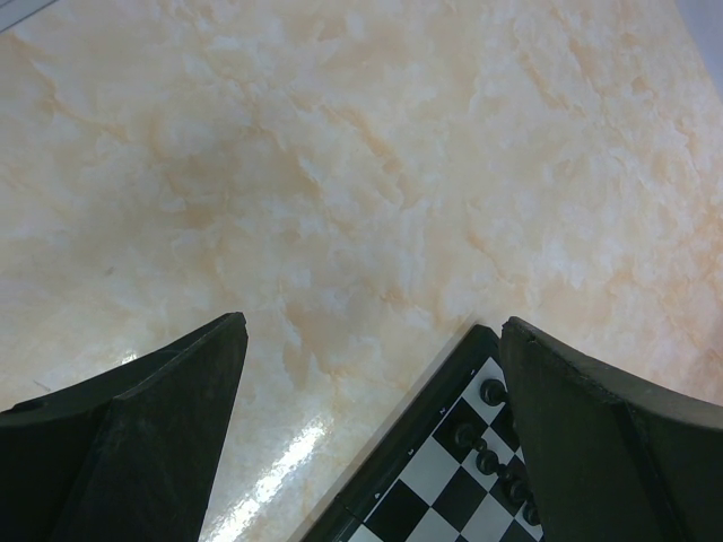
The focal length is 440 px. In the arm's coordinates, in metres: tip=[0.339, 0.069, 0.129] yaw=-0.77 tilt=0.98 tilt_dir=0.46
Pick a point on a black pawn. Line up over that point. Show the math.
Black pawn: at (493, 392)
Where the gripper would land: (283, 311)
Offset right in the picture ≈ 0.132 m
Offset up in the picture ≈ -0.056 m
Picture right, in the arm's axes = (cos(yaw), sin(yaw)) = (cos(-0.77), sin(-0.77)) = (0.718, -0.696)
Picture up, in the arm's axes = (-sin(yaw), cos(yaw)) = (0.696, 0.718)
Move = offset right × picture right + offset up × picture up = 0.132 × (0.718, -0.696) + (-0.056) × (0.696, 0.718) = (0.056, -0.132) m
New position = tip + move = (0.339, 0.069) + (0.056, -0.132) = (0.395, -0.063) m
Length of the move = √(0.056² + (-0.132)²) = 0.143 m
Lined up before moving (within 0.02 m)? 0.143 ≥ 0.02, so no
